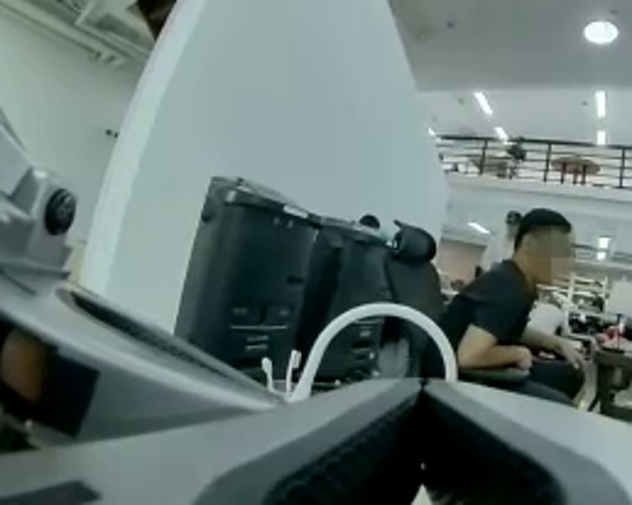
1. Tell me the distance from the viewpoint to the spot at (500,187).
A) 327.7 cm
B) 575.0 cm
B)
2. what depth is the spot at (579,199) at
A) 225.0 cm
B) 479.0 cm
B)
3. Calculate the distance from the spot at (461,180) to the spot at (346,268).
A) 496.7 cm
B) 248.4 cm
A)
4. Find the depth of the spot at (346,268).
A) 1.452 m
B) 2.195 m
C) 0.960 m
B)
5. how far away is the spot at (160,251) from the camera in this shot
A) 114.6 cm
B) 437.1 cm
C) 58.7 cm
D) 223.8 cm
A)
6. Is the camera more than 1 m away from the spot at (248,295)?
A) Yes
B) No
A)
